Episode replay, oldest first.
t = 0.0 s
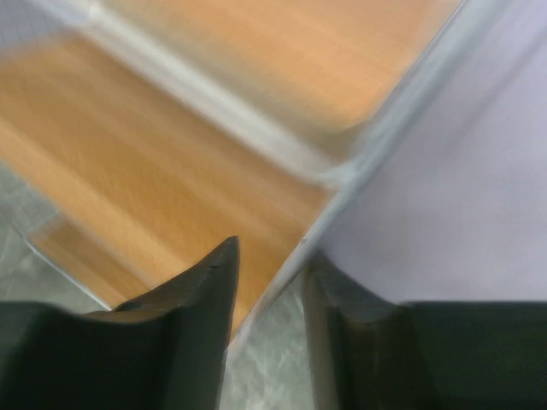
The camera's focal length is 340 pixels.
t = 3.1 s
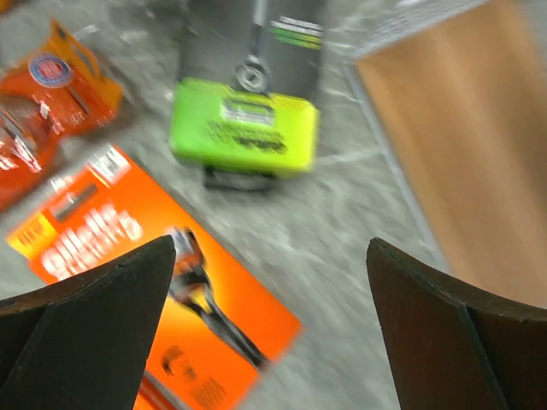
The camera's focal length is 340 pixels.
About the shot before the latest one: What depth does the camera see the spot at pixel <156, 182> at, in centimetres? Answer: 23.6
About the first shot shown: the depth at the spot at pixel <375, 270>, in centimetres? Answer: 45.5
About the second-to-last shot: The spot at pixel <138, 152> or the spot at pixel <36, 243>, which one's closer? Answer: spot at pixel <138, 152>
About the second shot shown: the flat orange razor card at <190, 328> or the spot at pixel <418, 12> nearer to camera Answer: flat orange razor card at <190, 328>
